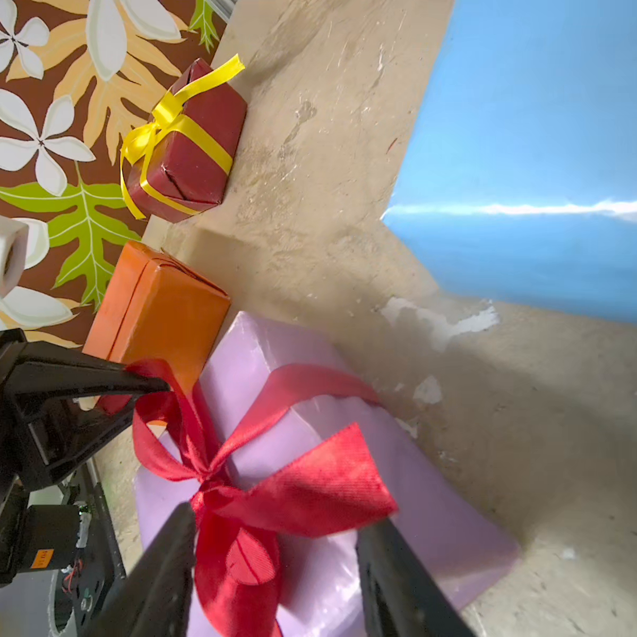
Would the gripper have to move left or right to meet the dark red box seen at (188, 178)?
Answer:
left
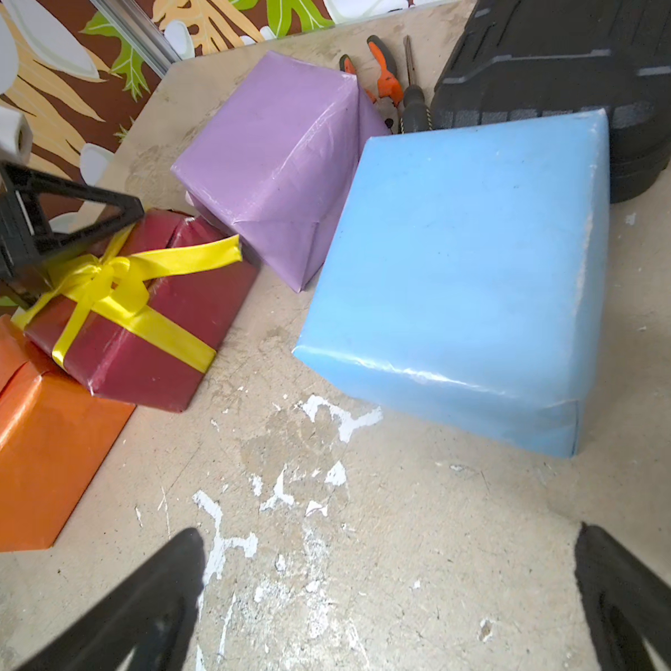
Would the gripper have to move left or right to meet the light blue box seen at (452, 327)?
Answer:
right
